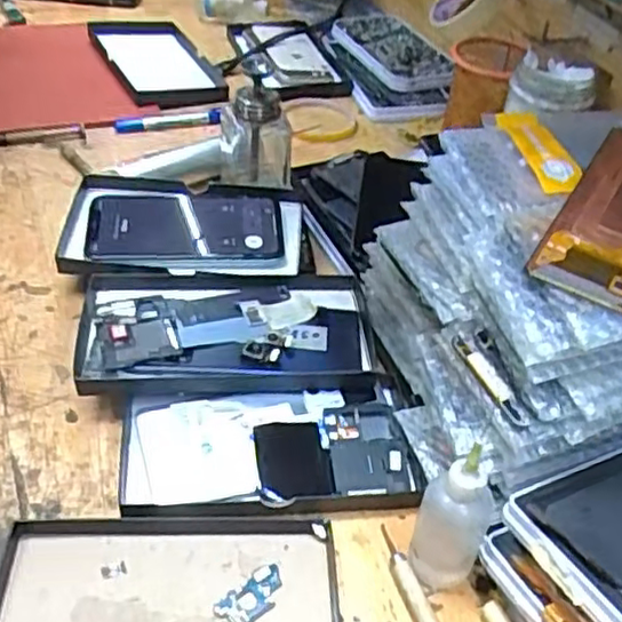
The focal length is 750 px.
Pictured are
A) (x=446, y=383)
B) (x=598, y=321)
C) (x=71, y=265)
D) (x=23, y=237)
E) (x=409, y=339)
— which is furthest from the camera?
(x=23, y=237)

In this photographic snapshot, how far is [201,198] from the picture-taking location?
0.653 metres

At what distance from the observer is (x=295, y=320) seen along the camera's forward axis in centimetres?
52.9

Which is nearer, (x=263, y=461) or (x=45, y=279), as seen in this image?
(x=263, y=461)

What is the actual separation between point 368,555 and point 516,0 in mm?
586

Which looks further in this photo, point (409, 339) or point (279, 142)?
point (279, 142)

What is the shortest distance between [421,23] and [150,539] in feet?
2.789

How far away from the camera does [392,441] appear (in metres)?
0.469

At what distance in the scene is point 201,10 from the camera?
1096 millimetres

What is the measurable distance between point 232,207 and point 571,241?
1.044 ft

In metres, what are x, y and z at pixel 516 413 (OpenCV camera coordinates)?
(0.111, 0.055, 0.397)

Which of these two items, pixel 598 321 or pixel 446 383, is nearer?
pixel 598 321

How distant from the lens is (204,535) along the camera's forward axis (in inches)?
16.53

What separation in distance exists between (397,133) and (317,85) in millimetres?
119

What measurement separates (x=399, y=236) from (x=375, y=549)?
19.4 cm

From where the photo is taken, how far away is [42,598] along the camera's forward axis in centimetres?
38.4

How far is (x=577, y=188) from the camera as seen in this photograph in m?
0.424

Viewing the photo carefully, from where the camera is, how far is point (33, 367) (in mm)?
522

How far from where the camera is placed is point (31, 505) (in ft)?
1.429

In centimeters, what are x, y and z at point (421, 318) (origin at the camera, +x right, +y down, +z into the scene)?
(7.0, 0.5, 47.2)

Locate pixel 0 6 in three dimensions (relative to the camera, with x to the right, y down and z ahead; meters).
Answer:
(-0.420, -0.411, 1.076)

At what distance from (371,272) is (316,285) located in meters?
0.046

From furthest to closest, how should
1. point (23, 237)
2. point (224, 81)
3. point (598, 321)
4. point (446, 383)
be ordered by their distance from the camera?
point (224, 81), point (23, 237), point (446, 383), point (598, 321)
